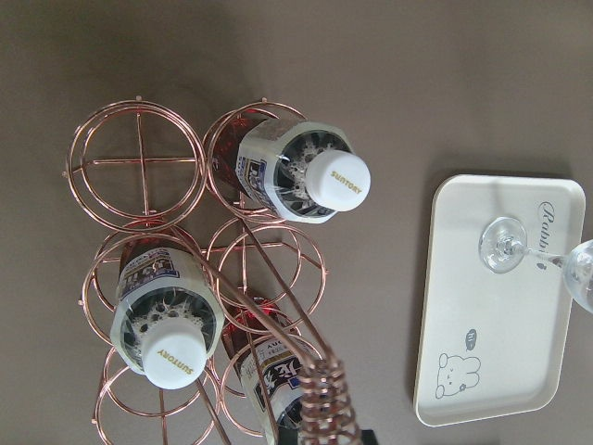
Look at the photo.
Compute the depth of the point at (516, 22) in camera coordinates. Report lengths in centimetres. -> roughly 48.3 centimetres
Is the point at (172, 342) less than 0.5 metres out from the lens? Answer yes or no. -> yes
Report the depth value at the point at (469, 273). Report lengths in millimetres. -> roughly 517 millimetres
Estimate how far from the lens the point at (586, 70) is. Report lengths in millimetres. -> roughly 523 millimetres
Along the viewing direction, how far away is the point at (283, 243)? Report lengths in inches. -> roughly 17.3 inches
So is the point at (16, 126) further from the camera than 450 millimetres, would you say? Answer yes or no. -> no
